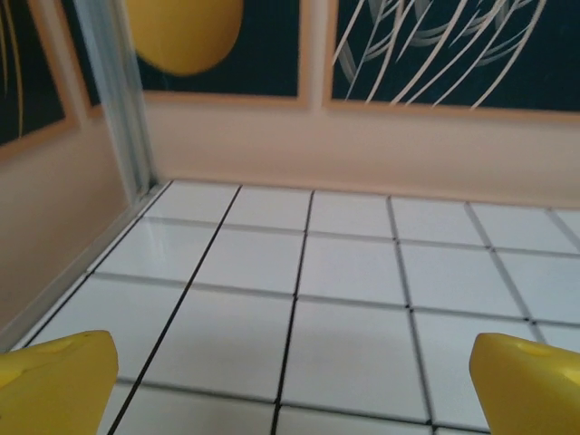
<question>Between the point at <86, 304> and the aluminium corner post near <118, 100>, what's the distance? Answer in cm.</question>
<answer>About 28.5 cm apart.</answer>
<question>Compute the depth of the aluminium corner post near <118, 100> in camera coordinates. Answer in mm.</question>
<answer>469 mm, roughly.</answer>
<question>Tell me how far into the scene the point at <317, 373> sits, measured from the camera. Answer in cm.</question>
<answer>Approximately 25.7 cm.</answer>
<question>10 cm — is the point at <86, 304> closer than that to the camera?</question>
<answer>no</answer>
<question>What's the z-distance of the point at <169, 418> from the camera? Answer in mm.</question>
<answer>Its depth is about 229 mm.</answer>
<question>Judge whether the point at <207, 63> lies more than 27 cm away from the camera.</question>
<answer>yes</answer>
